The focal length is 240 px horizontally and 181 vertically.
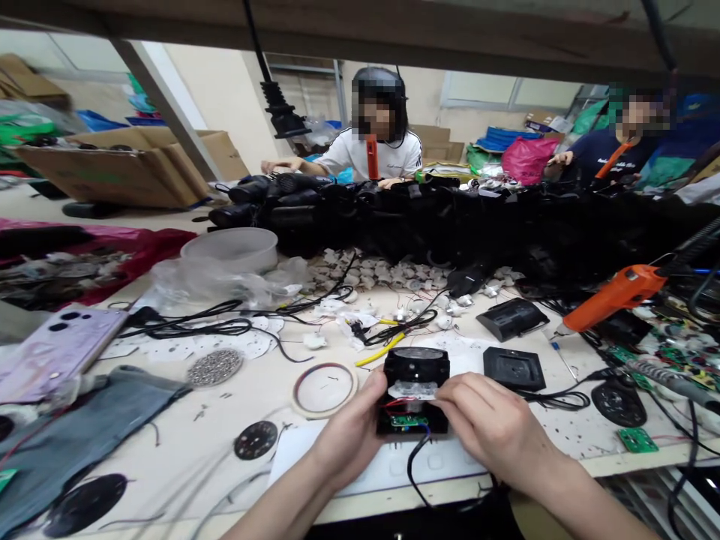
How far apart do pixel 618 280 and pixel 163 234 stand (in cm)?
87.4

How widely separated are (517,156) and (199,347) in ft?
8.55

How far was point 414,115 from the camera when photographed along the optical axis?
2446 millimetres

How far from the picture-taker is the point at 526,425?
0.17 meters

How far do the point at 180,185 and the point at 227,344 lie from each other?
0.73 m

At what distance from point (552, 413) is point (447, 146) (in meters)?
3.09

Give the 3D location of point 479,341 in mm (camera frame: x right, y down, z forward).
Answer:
(217, 175, 398)

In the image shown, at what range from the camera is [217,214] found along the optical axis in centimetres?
75.0

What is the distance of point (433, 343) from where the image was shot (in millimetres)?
405

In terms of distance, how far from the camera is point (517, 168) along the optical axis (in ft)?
6.16

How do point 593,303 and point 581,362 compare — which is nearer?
point 593,303

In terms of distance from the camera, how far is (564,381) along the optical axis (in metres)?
0.32

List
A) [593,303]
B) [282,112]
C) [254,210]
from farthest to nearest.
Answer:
[254,210], [593,303], [282,112]

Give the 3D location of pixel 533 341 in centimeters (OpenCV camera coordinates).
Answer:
(31.8, 17.9, 38.1)

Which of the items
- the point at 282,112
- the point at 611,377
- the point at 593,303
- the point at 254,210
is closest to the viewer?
the point at 282,112

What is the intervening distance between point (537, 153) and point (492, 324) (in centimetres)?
234.9

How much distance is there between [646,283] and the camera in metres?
0.19

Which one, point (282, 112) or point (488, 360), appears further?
point (488, 360)

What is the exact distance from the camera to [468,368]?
35.8cm

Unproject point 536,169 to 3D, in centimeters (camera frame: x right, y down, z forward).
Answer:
(160.6, -122.9, 186.0)

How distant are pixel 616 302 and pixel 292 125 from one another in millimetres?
410

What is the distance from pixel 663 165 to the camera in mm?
1578

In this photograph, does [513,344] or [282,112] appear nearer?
[282,112]
